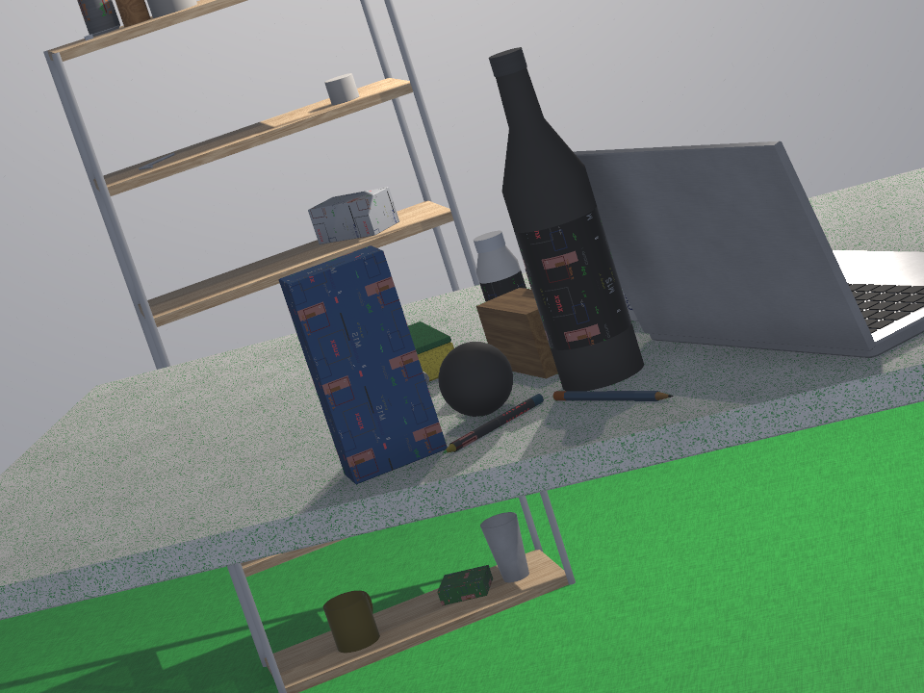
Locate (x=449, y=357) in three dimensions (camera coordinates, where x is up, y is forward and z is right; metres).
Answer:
(-0.010, 1.859, -0.011)

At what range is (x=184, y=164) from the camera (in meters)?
3.360

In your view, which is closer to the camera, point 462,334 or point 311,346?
point 311,346

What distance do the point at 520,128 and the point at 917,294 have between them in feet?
1.201

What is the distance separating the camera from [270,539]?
177.1 cm

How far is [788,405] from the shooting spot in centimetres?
166.3

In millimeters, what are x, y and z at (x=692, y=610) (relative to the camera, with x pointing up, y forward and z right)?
(-423, 3369, 369)

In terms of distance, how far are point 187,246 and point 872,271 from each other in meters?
3.476

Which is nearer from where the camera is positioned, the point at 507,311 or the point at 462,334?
the point at 507,311

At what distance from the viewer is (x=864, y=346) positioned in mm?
1686

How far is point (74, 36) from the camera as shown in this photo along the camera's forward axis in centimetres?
505.3

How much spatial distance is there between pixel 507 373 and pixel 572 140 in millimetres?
3612

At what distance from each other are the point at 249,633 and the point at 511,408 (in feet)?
7.097

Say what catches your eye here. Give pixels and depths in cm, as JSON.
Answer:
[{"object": "pencil", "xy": [610, 396], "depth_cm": 179.3}, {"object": "bottle", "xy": [562, 242], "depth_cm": 181.5}]

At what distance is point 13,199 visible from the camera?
5076 millimetres

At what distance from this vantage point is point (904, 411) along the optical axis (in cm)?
397.2

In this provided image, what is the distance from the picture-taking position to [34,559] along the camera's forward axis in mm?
1877
